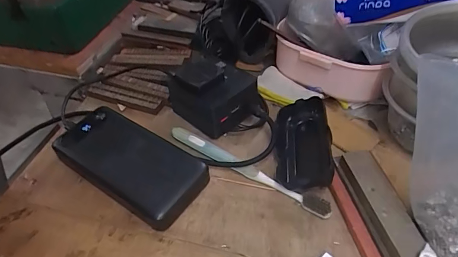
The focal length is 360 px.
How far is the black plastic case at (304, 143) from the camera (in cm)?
36.0
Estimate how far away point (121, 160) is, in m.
0.338
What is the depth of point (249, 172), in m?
0.341
